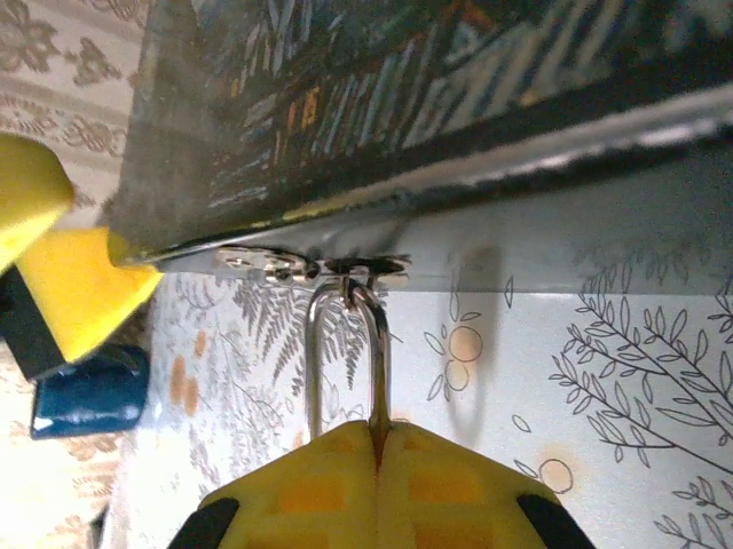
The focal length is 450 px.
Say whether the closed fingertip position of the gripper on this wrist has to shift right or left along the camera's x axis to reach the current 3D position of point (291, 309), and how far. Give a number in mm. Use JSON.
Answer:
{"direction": "left", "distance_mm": 41}

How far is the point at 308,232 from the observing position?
0.065 metres

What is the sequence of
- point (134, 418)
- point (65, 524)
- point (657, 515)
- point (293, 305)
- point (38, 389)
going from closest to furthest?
point (657, 515)
point (293, 305)
point (38, 389)
point (134, 418)
point (65, 524)

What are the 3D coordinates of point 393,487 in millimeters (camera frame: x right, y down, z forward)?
(3, 31, 65)

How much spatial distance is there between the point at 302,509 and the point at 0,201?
0.248 ft

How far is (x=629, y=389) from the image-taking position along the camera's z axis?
0.099 metres

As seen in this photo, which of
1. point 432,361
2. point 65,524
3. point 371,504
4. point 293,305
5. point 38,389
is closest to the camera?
point 371,504

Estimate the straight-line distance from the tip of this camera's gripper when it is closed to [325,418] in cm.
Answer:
10.2

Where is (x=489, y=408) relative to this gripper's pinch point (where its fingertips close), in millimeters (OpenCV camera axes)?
(33, 3, 34)

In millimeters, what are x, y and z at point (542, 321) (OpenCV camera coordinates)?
(46, 13, 118)

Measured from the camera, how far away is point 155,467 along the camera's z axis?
0.379 metres

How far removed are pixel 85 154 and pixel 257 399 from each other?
39.5 cm

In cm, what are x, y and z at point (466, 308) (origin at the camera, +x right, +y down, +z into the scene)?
(3.0, 1.0, 13.8)

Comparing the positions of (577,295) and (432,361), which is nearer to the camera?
(577,295)

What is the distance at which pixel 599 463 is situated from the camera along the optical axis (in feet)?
0.333

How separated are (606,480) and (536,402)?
23mm

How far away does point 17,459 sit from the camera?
0.509 metres

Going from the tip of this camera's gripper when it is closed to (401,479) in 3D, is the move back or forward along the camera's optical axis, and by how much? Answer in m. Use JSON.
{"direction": "back", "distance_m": 0.026}

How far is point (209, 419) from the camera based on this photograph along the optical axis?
29.6cm

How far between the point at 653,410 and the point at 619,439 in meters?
0.010

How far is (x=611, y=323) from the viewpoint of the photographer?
10.4 cm

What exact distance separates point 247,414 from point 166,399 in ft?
0.557

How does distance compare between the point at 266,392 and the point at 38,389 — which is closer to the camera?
the point at 266,392

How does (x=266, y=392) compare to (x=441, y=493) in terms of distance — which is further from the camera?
(x=266, y=392)

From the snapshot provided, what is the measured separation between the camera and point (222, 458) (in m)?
0.268

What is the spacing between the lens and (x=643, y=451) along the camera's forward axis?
9.5cm

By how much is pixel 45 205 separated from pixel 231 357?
20.4cm
